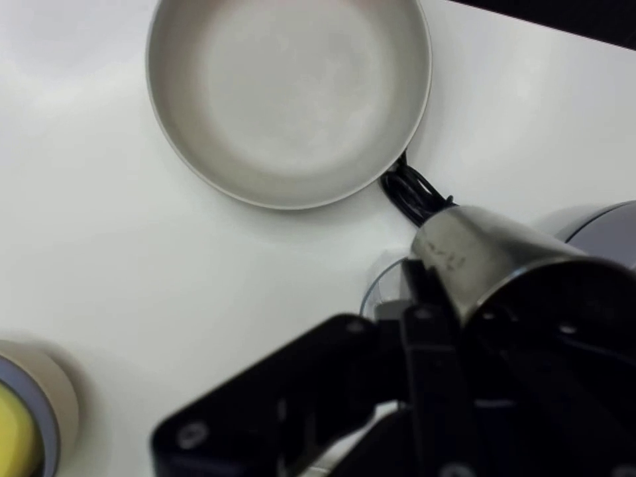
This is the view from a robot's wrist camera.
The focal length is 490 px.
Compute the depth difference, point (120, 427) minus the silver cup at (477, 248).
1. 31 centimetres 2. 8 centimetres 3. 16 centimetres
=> 1.
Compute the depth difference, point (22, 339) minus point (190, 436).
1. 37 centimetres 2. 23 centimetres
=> 1.
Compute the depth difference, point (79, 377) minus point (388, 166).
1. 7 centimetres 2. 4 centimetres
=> 1.
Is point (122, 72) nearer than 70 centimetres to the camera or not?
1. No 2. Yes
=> 2.
